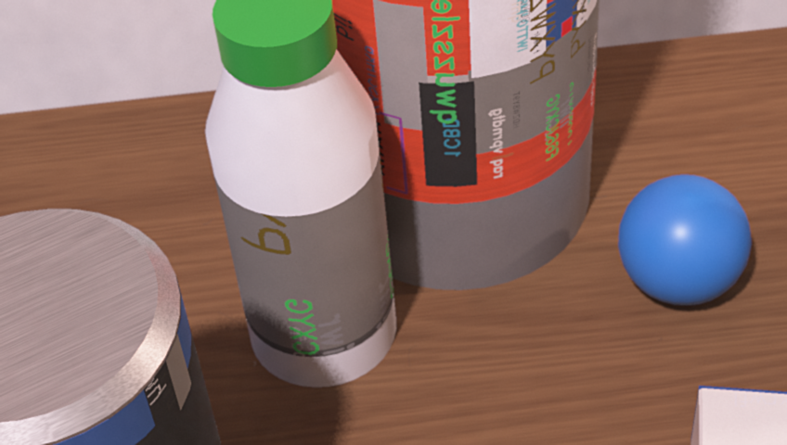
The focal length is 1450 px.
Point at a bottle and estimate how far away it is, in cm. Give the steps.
Position in the image: (301, 192)
Opposite edges: (219, 199), (381, 181)
Apparent size = sqrt((381 - 219)^2 + (199 - 181)^2) = 163 px
Actual size ≈ 4.4 cm
Distance = focal length * actual size / apparent size = 1450 * 4.4 / 163 = 39.1 cm
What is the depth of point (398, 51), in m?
0.391
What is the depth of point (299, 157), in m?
0.371
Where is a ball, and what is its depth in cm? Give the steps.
Position in the image: (684, 239)
Opposite edges: (618, 239), (750, 239)
Apparent size = 750 - 618 = 132 px
Actual size ≈ 3.9 cm
Distance = focal length * actual size / apparent size = 1450 * 3.9 / 132 = 42.8 cm
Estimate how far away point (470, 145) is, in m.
0.414
